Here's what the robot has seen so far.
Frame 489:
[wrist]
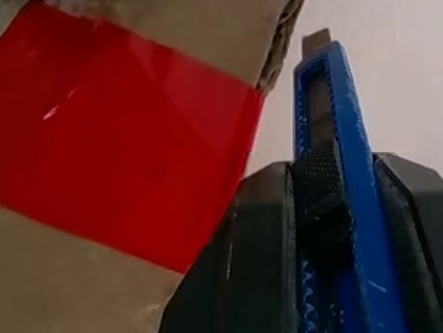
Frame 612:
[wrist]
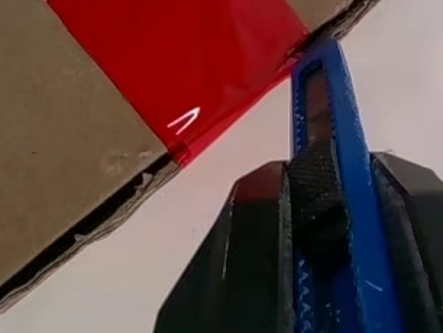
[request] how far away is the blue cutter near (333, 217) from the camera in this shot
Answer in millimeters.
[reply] Somewhere near 76 mm.
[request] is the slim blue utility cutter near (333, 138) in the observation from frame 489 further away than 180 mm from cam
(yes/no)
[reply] no
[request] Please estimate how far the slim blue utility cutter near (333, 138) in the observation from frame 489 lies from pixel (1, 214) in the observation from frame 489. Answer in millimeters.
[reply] About 64 mm.
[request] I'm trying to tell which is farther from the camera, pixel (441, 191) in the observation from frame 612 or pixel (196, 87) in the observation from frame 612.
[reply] The more distant is pixel (196, 87) in the observation from frame 612.
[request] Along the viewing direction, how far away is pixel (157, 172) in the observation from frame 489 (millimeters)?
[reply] Looks like 125 mm.
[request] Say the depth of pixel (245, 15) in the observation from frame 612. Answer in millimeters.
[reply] Around 125 mm.
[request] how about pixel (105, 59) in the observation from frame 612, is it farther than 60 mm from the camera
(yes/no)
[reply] yes
